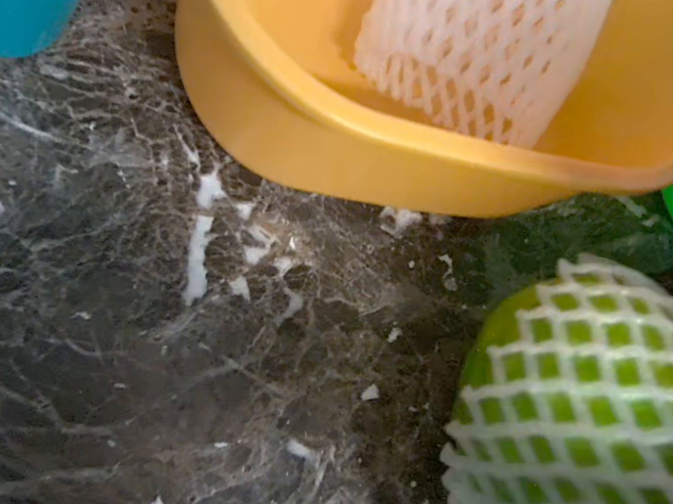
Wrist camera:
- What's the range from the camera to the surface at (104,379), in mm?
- Roughly 149 millimetres
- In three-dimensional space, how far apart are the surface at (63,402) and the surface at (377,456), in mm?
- Roughly 93 millimetres
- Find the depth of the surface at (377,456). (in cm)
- Roughly 17.7 centimetres
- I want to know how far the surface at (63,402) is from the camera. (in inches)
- Roughly 5.7 inches
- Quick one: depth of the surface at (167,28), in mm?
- Roughly 182 millimetres
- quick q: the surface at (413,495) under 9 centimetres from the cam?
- No
